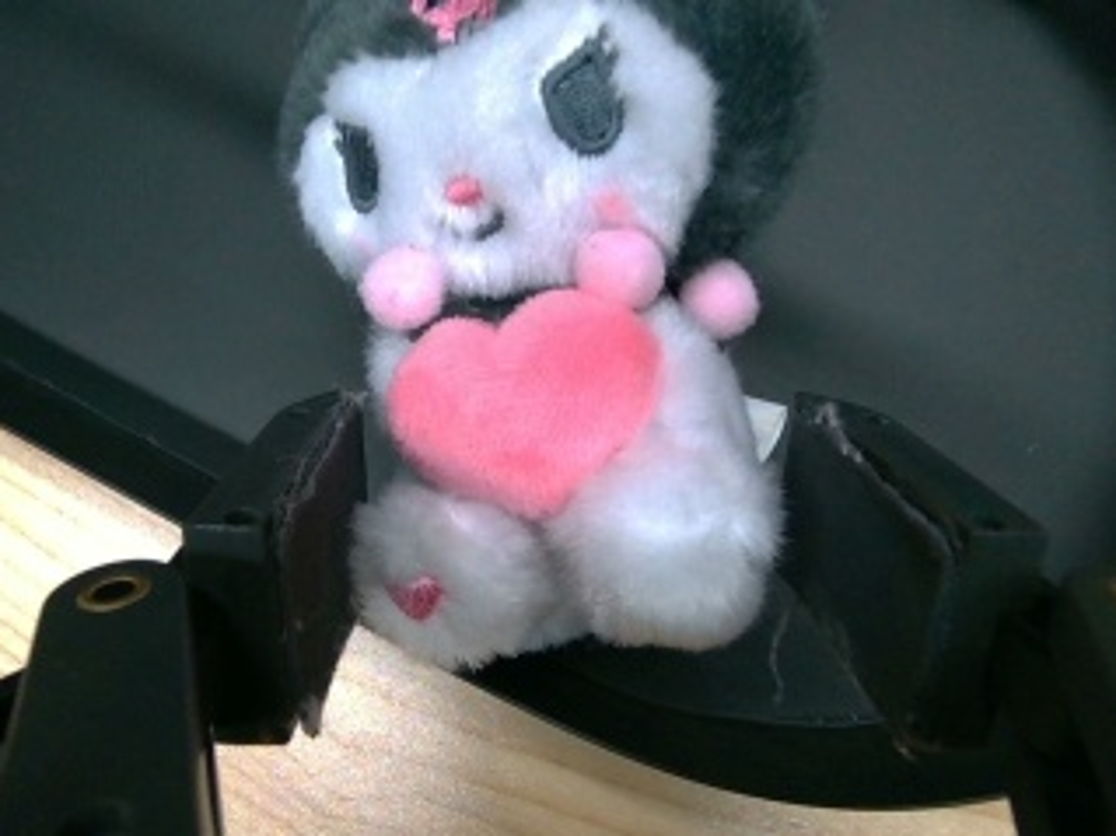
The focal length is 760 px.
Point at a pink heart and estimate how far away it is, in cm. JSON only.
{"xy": [523, 397], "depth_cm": 7.3}
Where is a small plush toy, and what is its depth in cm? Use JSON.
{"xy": [540, 148], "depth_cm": 9.0}
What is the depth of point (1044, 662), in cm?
6.3
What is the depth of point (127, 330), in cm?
14.2
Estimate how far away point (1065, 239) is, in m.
0.128
